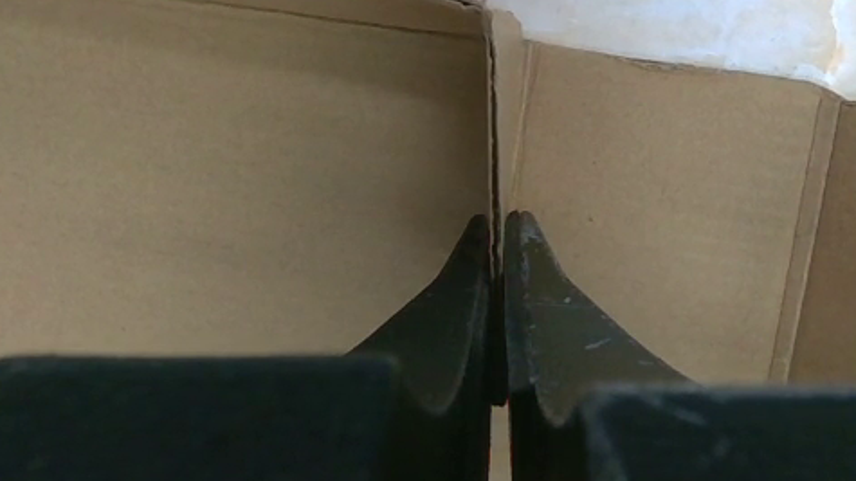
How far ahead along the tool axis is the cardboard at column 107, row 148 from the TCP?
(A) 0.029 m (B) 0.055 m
A
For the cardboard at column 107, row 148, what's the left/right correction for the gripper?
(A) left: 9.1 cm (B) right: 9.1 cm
A
